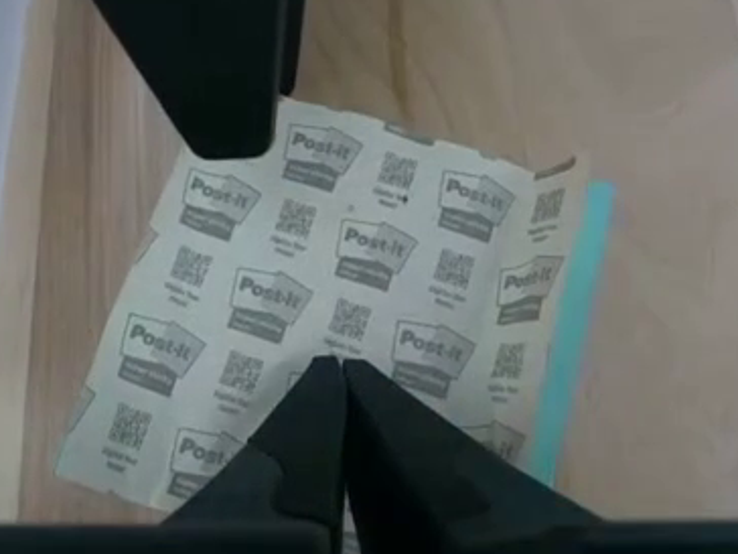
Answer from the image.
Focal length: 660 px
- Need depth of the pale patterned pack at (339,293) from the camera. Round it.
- Roughly 4 in from the viewpoint.
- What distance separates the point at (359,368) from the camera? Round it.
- Close to 4 in.
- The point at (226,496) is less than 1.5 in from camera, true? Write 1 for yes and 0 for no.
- 0
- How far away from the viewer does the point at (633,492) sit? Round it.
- About 4 in from the camera.
